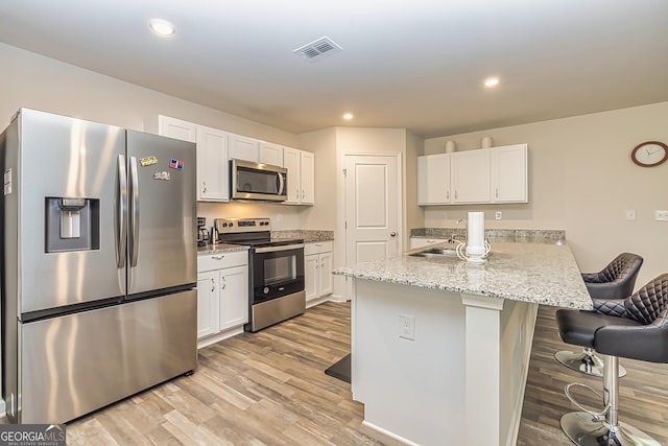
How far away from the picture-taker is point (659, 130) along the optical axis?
141 inches

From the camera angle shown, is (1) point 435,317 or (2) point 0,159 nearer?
(1) point 435,317

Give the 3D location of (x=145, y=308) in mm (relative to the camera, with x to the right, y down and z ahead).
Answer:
(-1274, 579, 2119)

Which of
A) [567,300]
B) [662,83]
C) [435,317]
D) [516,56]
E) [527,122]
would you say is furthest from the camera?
[527,122]

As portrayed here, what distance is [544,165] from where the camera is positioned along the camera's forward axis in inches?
166

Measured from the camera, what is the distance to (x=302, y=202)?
437cm

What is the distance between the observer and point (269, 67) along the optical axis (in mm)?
2596

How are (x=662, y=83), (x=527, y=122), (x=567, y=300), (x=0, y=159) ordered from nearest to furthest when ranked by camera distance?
(x=567, y=300), (x=0, y=159), (x=662, y=83), (x=527, y=122)

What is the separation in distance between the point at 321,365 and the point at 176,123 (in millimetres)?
2520

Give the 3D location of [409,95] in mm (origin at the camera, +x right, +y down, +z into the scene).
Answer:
(782, -1315, 3236)

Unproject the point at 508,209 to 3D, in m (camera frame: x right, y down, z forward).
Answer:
(2.52, -0.20, 4.52)

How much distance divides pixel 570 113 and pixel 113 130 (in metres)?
4.77

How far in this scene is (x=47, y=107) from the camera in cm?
245

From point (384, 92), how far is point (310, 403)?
2798mm

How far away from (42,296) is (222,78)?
82.6 inches

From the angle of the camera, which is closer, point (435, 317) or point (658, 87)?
point (435, 317)

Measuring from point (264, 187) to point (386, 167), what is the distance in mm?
1792

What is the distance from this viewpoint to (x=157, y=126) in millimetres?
2861

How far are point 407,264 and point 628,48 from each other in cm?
239

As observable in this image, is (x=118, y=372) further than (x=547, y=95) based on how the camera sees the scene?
No

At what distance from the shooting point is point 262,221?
4043 millimetres

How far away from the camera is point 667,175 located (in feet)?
11.6

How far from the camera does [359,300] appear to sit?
1.81 meters
